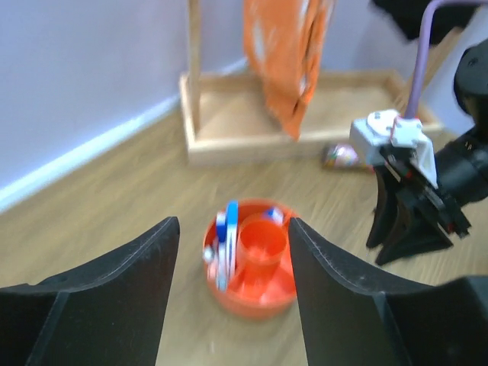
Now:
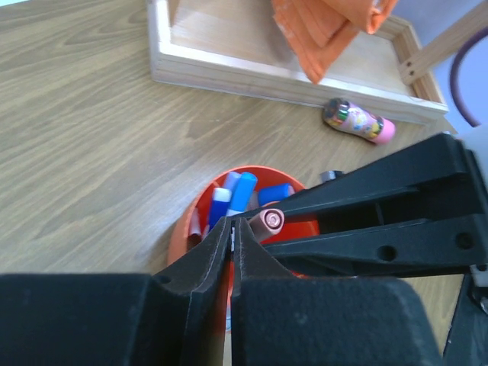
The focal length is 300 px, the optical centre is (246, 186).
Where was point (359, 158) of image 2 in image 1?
[360, 185]
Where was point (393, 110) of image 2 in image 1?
hidden
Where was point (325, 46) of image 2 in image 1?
[293, 114]
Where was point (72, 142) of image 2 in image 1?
[145, 213]
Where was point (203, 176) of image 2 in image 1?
hidden
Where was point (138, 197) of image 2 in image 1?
[186, 239]
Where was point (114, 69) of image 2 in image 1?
[166, 166]
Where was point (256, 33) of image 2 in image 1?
[259, 117]
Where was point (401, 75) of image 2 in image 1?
[396, 109]
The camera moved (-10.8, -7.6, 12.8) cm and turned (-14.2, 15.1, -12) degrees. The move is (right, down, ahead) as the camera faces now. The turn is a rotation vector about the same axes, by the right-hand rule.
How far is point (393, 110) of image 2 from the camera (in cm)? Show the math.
In image 1: hidden, so can't triangulate
Depth ~ 55.0 cm
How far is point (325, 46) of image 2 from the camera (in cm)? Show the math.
In image 1: (293, 114)
Lens distortion: small
Corrected for the turn = (293, 114) rotated by (14.2, -15.1, 12) degrees = (238, 35)
Disparity in x = 238 - 325 = -87 px
Pixels from centre = 238 - 246 = -8 px
Depth = (focal length * move right - pixels from centre * move ahead) / disparity = (300 * (-10.8) - (-8) * 12.8) / (-87) = (-3240 - (-102.4)) / (-87) = -3137.6 / (-87) = 36.1 cm
